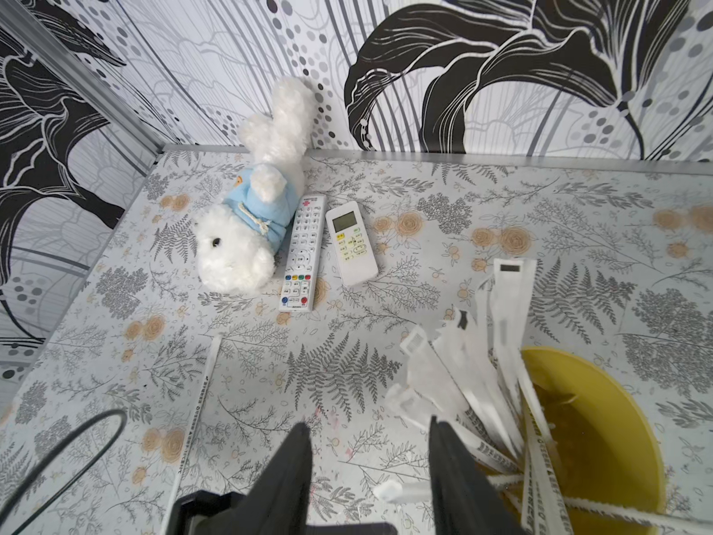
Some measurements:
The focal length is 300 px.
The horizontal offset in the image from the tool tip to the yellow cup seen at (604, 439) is 17 centimeters right.
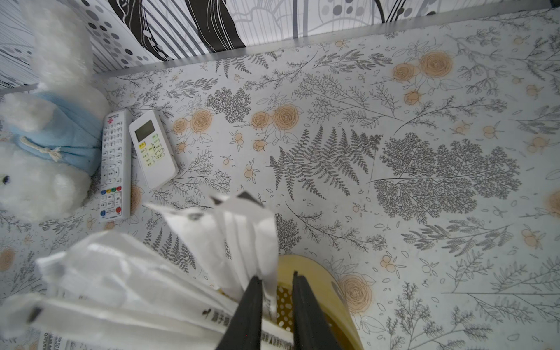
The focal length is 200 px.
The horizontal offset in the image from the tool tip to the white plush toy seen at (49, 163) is 33 centimeters left.
